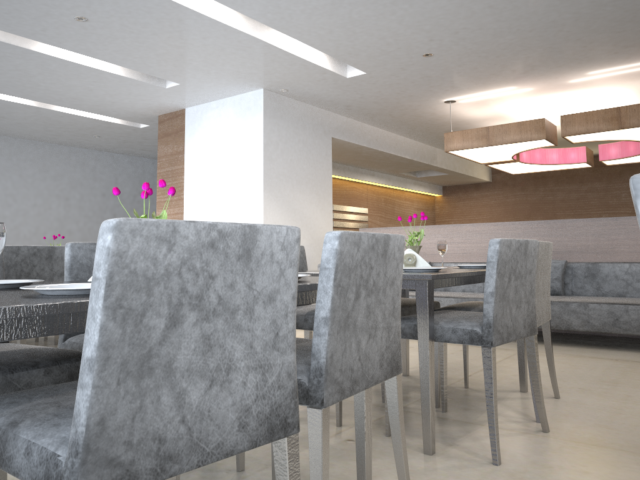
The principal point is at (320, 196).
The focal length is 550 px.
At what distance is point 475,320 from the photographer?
205 centimetres

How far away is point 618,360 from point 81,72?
5.17 m

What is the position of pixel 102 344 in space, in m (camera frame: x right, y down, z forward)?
(-0.29, 0.20, 0.74)

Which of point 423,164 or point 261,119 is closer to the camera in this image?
point 261,119

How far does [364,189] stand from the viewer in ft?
32.3

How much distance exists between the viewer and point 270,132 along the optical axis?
19.7 ft

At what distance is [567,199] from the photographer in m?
10.5

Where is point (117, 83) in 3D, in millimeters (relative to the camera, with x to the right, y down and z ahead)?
(-2102, -1172, 5726)

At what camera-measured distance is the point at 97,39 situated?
457 centimetres

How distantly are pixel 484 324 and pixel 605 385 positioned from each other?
1476 mm

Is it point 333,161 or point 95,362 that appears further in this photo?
point 333,161

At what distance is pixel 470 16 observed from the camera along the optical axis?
4200mm

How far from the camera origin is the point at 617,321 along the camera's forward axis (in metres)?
3.94

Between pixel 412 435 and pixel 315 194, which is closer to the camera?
pixel 412 435

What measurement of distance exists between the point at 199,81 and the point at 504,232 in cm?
341

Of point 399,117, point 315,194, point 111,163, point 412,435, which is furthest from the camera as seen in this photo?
point 111,163

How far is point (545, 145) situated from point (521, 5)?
2.58 meters

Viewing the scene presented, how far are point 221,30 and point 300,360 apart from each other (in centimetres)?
363

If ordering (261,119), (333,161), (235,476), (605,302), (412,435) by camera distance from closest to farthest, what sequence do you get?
(235,476), (412,435), (605,302), (261,119), (333,161)

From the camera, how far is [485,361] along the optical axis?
6.33 ft

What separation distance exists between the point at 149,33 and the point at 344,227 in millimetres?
5420

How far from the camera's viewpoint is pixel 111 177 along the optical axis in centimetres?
948

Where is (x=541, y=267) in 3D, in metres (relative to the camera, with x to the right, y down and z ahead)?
(1.01, 0.32, 2.51)
